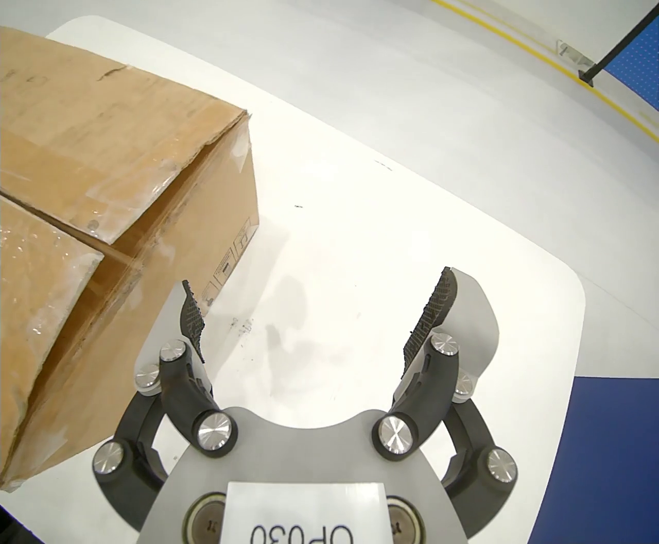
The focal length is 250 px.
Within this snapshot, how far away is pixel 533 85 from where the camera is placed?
1.53 m

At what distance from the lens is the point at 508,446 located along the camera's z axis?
26.3 centimetres

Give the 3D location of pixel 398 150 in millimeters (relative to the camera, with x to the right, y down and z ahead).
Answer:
(418, -566, 1197)

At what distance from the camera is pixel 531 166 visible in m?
1.29

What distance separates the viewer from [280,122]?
0.36 metres

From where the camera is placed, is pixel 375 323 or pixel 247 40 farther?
pixel 247 40

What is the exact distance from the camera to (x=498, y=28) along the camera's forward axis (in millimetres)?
1672

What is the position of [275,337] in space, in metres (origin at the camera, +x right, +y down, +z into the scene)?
(-0.043, 0.080, 0.274)

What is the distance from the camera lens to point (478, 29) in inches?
65.08

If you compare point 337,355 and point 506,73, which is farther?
point 506,73

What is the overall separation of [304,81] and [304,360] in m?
1.45

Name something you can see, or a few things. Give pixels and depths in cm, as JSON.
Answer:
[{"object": "table", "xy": [412, 249], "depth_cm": 32.3}]

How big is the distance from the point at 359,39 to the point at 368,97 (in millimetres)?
496

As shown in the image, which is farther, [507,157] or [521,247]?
[507,157]

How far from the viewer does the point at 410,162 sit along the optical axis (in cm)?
118.3

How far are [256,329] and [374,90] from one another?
4.935ft

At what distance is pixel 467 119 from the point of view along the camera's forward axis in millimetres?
1329

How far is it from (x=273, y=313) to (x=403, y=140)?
4.152 ft
